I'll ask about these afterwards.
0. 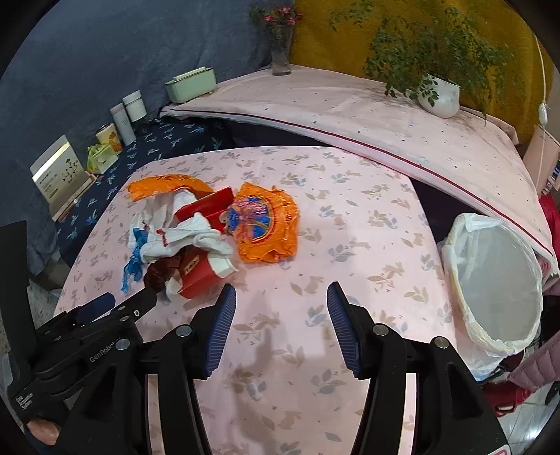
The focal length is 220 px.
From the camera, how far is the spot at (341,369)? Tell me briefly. About 7.2 inches from the camera.
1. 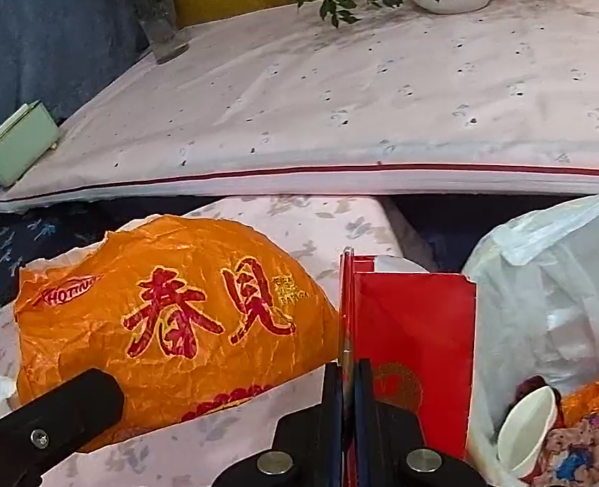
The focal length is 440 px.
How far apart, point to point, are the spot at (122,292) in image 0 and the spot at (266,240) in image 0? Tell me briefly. Approximately 9.5 inches.
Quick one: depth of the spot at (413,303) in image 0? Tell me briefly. Its depth is about 8.4 inches.
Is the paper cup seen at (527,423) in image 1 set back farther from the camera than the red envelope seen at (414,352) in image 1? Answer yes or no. yes
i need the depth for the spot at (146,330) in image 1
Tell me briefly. It's about 5.4 inches away.
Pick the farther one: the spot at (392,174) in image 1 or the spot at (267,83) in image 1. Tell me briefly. Looks like the spot at (267,83) in image 1.
